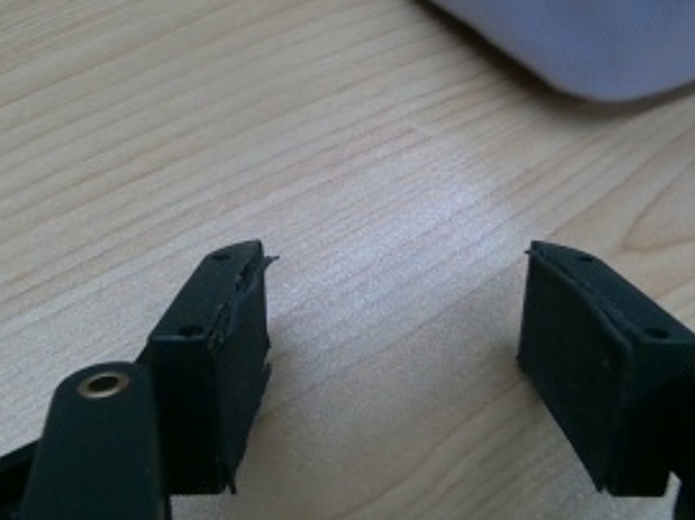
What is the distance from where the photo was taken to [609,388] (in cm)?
7.0

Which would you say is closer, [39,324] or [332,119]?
[39,324]

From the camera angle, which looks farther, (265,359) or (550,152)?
(550,152)

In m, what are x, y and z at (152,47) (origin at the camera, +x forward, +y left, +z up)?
(0.152, 0.054, 0.059)

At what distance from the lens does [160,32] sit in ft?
0.511

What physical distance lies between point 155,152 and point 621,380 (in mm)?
111

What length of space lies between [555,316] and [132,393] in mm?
59

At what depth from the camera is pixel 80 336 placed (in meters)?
0.109

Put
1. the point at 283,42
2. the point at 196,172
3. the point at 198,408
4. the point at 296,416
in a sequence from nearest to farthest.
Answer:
the point at 198,408
the point at 296,416
the point at 196,172
the point at 283,42

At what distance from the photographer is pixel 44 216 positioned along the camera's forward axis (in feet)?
0.404

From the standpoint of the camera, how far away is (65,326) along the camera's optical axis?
0.110 meters

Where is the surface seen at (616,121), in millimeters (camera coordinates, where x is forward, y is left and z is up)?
(140, -68, 35)

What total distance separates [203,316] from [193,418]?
13 mm

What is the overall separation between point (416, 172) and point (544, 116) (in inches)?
1.51

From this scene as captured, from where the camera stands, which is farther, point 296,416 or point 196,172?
point 196,172

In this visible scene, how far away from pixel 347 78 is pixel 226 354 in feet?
0.320

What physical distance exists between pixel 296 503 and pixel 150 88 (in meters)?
0.109

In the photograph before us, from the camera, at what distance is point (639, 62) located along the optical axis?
0.434 feet

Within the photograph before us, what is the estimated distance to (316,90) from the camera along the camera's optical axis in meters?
0.144

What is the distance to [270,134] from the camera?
13.6cm

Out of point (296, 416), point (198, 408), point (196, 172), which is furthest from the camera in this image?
point (196, 172)

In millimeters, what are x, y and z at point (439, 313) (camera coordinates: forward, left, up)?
(112, -19, -11)

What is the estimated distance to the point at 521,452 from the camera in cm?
9.9
